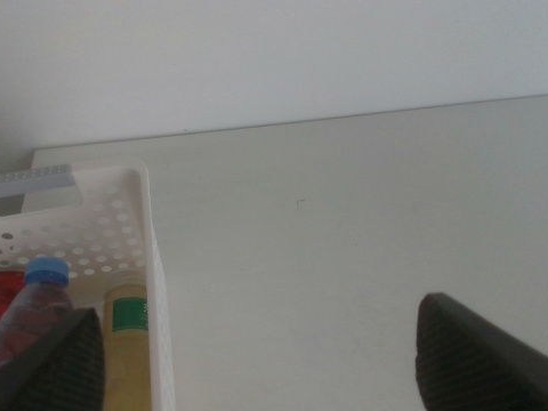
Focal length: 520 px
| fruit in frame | no |
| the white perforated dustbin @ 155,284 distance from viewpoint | 13 inches |
